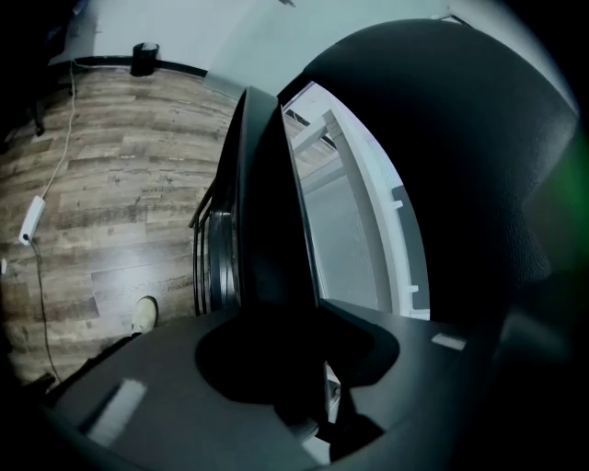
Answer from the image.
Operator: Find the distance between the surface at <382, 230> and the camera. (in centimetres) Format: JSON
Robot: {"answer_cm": 32.8}
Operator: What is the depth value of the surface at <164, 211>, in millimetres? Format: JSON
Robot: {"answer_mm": 547}
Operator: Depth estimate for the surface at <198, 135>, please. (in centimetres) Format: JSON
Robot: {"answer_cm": 72.2}
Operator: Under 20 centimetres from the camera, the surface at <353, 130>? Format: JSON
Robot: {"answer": false}
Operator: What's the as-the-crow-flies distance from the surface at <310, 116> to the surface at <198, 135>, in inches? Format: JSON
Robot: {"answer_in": 67.2}
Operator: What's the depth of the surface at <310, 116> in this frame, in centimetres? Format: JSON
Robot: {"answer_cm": 168.7}
